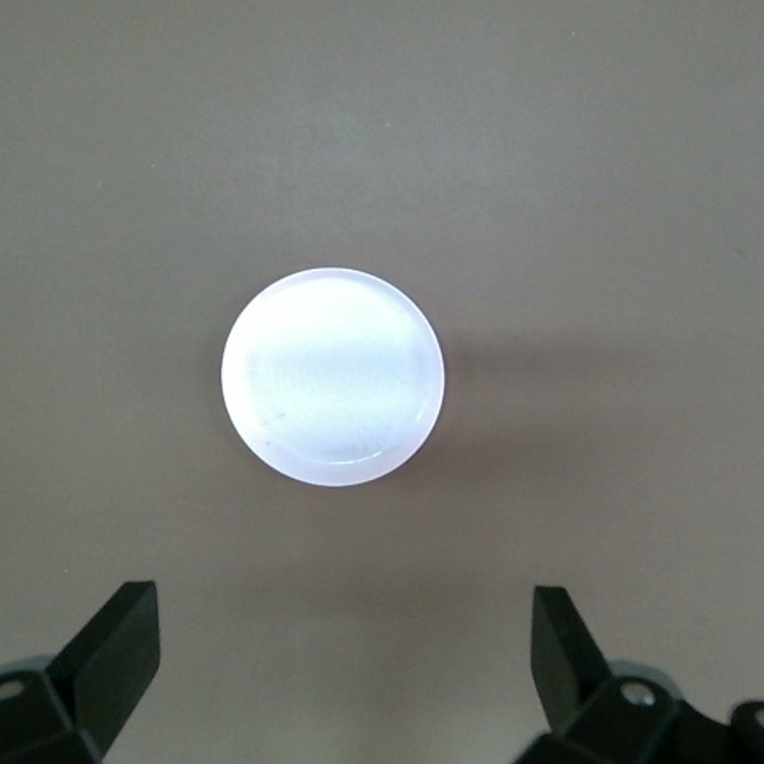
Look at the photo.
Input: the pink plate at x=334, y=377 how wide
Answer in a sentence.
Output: The physical width of the pink plate at x=334, y=377 comes out to 18.6 centimetres.
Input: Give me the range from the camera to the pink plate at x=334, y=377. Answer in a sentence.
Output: The photo places the pink plate at x=334, y=377 at a depth of 54.5 centimetres.
